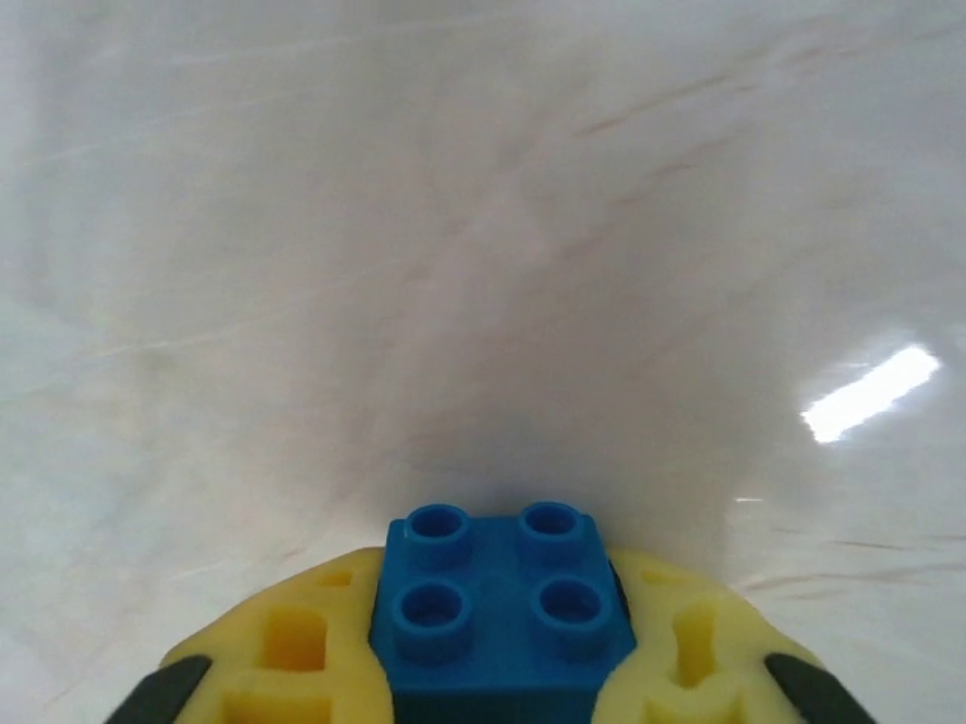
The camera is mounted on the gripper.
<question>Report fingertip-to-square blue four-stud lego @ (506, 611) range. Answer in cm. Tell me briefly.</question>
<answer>Estimated at 2.0 cm.</answer>
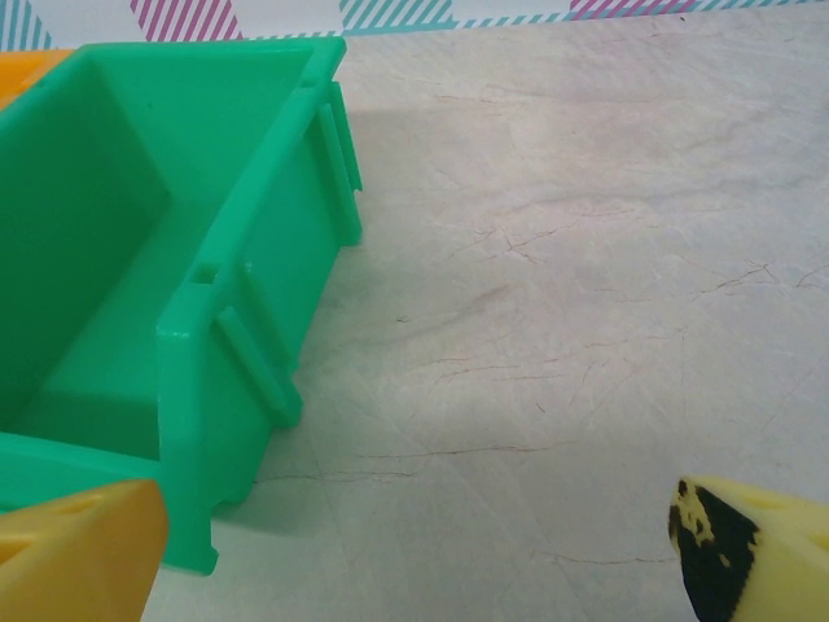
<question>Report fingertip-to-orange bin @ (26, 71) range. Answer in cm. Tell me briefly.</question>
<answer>Estimated at 25.9 cm.</answer>
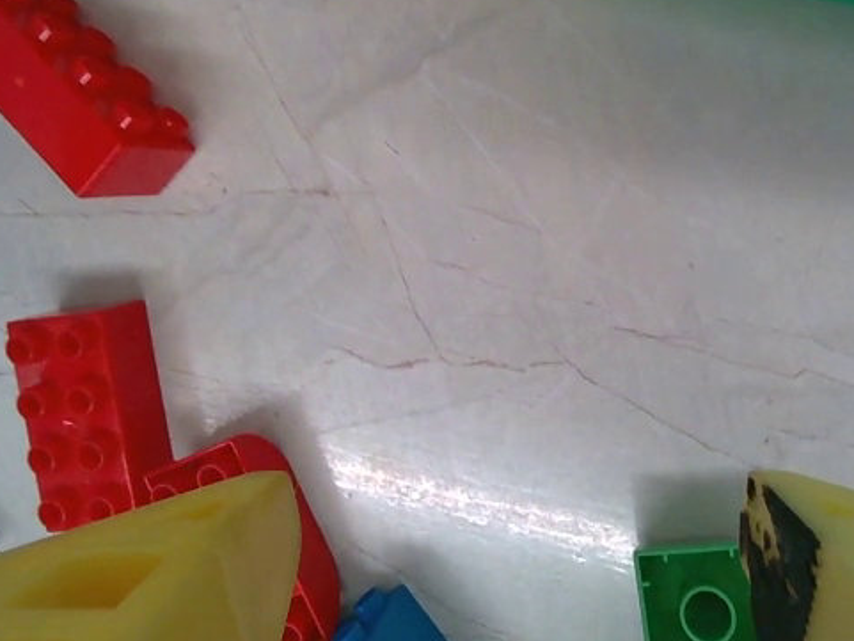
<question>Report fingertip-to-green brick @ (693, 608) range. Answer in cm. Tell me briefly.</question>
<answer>Estimated at 10.4 cm.</answer>
